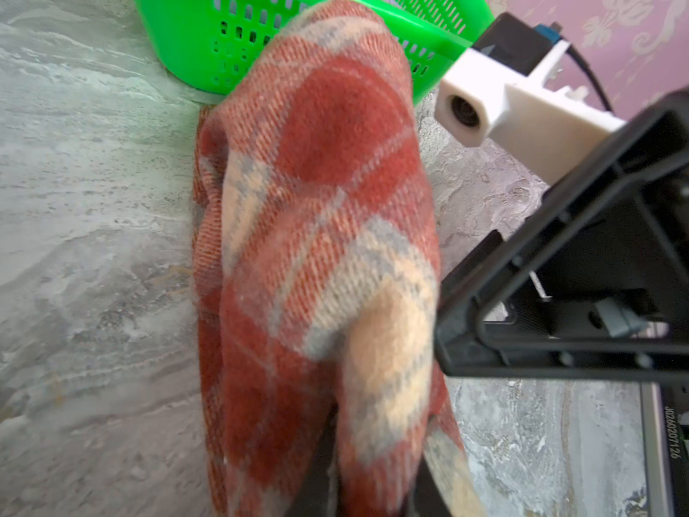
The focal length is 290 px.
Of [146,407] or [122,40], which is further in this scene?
[122,40]

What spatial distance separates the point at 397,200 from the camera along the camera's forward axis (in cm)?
7.0

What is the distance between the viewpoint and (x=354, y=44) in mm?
90

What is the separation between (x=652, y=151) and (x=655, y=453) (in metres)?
0.299

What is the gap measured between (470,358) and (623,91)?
488 millimetres

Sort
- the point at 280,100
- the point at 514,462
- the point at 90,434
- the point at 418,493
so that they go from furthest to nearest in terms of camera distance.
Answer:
the point at 514,462 > the point at 90,434 > the point at 280,100 > the point at 418,493

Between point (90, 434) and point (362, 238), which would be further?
point (90, 434)

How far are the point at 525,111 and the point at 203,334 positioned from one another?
0.179 metres

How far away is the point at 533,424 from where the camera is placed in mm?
193

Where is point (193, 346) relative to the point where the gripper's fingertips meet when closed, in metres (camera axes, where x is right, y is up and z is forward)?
(-0.078, 0.010, 0.048)

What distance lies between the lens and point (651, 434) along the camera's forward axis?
235 millimetres

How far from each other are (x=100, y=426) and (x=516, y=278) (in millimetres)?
160

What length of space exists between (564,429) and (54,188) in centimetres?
33.9

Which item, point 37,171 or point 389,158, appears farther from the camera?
point 37,171

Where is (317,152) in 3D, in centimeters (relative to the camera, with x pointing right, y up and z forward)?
(-0.7, 2.8, 8.2)

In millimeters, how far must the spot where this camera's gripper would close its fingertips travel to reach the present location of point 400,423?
40

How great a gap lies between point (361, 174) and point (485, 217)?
24.0cm

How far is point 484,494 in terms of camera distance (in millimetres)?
161

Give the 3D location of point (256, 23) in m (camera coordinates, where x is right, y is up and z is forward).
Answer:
(-0.046, 0.118, 0.158)

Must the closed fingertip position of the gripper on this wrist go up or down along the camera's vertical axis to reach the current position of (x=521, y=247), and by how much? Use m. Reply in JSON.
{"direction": "up", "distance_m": 0.052}

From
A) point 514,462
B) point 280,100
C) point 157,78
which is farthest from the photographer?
point 157,78

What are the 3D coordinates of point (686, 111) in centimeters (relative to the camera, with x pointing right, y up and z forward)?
(8.5, 3.4, 6.5)

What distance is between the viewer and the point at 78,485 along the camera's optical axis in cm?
11.4

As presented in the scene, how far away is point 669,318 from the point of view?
72 mm

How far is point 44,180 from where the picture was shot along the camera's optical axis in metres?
0.152

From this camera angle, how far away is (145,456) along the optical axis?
0.123 meters

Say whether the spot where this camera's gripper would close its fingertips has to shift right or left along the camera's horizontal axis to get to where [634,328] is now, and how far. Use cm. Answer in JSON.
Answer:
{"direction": "right", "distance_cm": 7.9}
